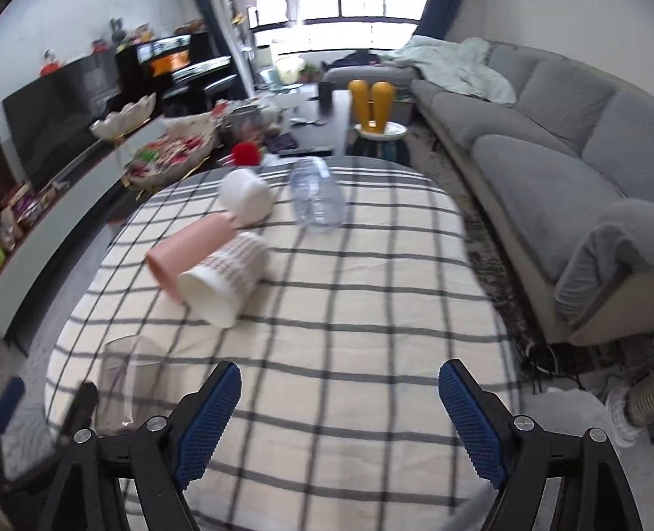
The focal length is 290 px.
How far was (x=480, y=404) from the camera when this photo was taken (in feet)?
0.251

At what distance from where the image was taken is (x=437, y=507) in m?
0.152

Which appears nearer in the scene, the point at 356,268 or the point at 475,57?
the point at 356,268

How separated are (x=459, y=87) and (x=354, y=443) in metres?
1.971

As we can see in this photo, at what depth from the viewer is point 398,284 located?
1.027 feet

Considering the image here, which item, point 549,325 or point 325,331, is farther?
point 549,325

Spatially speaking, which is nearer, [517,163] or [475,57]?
[517,163]

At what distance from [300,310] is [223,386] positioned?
0.204 metres

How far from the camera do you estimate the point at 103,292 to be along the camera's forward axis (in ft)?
1.118

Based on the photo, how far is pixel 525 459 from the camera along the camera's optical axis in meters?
0.050

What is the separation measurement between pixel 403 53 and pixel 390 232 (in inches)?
105.98

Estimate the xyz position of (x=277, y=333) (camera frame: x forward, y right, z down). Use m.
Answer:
(0.281, -0.050, 0.067)

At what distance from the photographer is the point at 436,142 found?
1.694 m

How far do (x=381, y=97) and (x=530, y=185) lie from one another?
774mm

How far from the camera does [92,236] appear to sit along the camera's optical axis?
1.373 metres

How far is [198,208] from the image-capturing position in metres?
0.459

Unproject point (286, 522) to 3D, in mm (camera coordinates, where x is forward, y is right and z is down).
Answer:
(155, -34, 193)

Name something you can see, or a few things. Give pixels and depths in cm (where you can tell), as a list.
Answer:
- grey sofa (571,160): 80.1 cm
- white cup (245,195): 37.5 cm
- clear plastic bottle (316,195)
